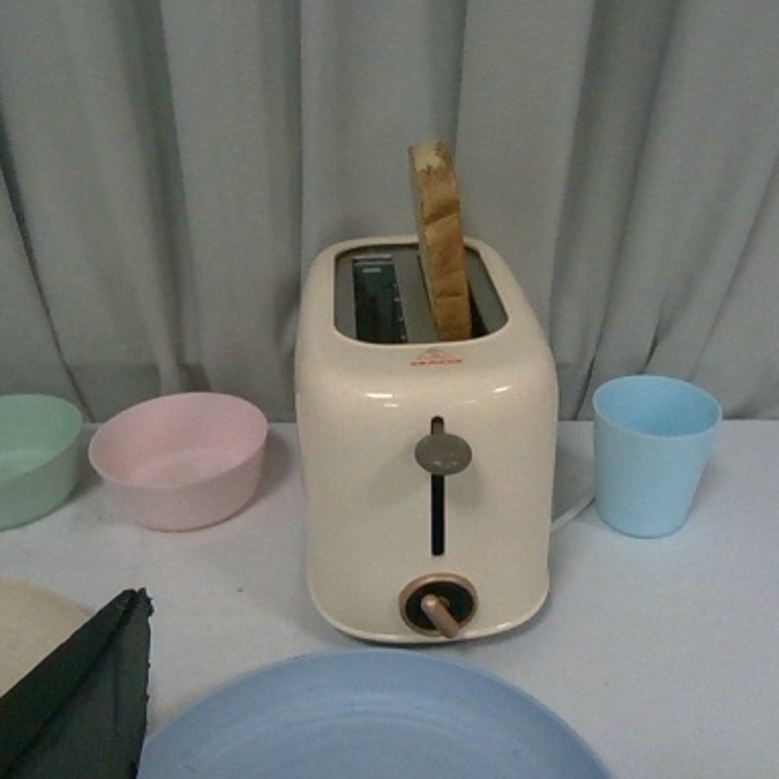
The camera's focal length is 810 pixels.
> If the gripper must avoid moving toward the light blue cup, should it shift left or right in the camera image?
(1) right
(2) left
2
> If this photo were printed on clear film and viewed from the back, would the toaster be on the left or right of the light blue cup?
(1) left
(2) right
2
